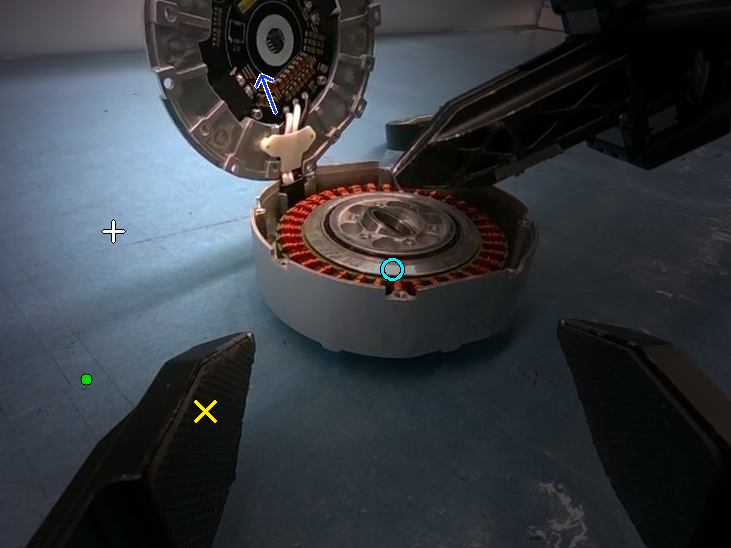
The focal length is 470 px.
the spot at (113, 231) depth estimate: 18.3 cm
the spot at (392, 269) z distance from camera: 12.9 cm
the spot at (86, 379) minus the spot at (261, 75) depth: -2.3 cm
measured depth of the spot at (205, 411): 7.6 cm
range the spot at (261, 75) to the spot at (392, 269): 7.5 cm
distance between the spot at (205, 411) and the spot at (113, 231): 13.6 cm
